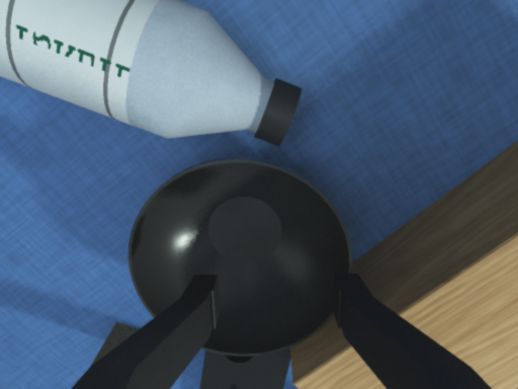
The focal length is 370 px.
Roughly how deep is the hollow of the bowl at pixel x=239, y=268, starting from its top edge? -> Roughly 4.4 centimetres
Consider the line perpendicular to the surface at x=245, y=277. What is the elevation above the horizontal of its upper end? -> Roughly 58 deg
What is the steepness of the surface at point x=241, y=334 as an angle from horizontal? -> Roughly 70 deg
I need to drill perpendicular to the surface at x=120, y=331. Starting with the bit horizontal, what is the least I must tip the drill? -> Roughly 0 deg
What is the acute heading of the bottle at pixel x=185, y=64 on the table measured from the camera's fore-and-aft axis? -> Roughly 74 deg
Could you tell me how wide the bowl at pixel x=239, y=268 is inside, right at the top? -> Roughly 11.4 centimetres
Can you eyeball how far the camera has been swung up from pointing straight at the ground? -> Roughly 20 deg
